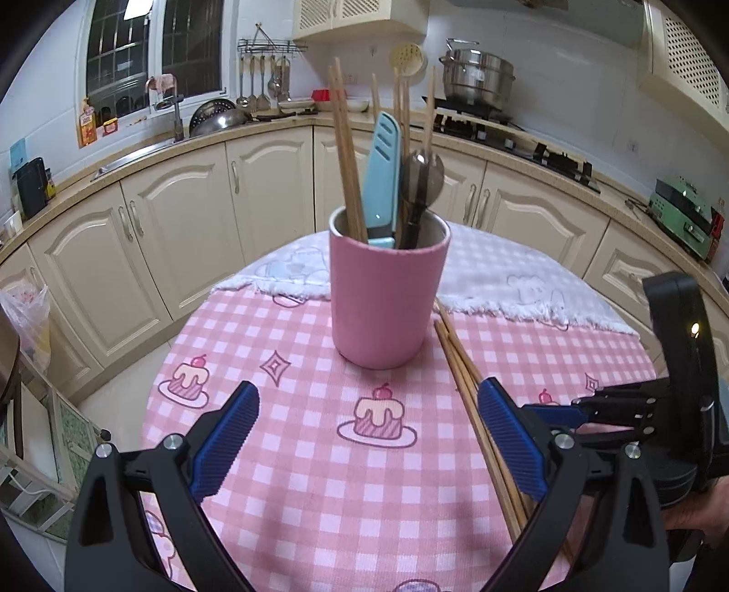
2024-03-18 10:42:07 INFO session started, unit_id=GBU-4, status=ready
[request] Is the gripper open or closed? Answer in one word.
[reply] Open
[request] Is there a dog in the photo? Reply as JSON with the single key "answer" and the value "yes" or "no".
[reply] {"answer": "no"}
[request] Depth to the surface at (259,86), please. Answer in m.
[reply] 1.189 m
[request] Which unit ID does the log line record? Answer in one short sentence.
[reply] The unit ID is GBU-4.
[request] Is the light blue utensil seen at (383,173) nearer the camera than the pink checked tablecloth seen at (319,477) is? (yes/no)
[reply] no
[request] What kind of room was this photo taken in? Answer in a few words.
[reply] A kitchen
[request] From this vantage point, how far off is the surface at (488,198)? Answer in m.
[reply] 0.765 m
